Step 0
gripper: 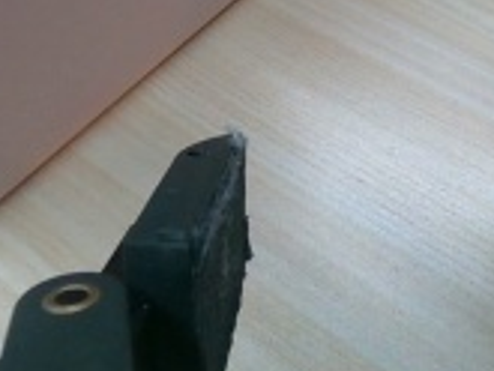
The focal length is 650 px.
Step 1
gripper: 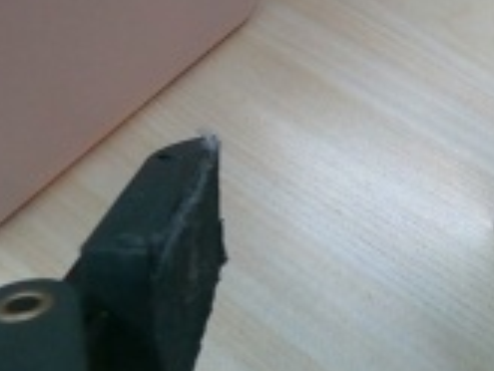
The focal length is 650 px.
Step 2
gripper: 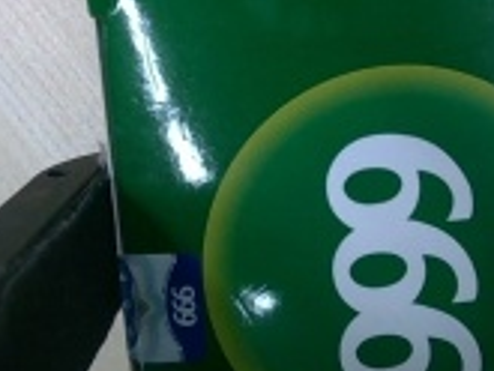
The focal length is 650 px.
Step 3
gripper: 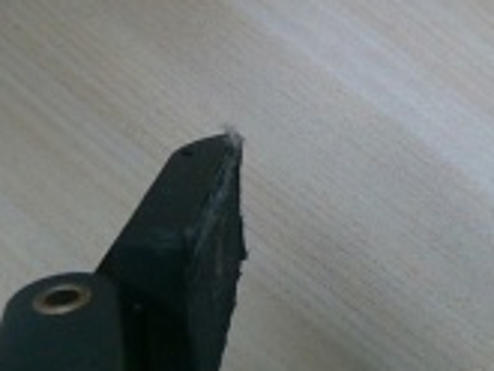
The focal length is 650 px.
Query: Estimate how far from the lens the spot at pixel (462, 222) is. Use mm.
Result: 153 millimetres.
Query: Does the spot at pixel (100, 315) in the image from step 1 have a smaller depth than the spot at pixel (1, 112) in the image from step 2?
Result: Yep.
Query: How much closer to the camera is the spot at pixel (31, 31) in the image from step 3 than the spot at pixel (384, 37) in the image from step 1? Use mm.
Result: 68 millimetres.
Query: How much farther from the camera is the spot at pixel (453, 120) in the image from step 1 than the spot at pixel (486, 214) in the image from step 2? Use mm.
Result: 134 millimetres.
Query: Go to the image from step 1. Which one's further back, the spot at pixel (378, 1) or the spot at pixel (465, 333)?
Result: The spot at pixel (378, 1).
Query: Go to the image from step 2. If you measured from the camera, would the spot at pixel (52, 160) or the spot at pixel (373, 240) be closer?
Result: The spot at pixel (373, 240).
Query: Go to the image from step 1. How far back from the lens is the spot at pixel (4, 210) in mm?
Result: 200 millimetres.
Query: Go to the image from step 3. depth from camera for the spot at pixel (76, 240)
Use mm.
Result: 151 millimetres.
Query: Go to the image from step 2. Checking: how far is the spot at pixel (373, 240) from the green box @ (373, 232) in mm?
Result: 1 millimetre.
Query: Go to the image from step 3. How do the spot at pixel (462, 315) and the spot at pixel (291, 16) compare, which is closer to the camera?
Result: The spot at pixel (462, 315).
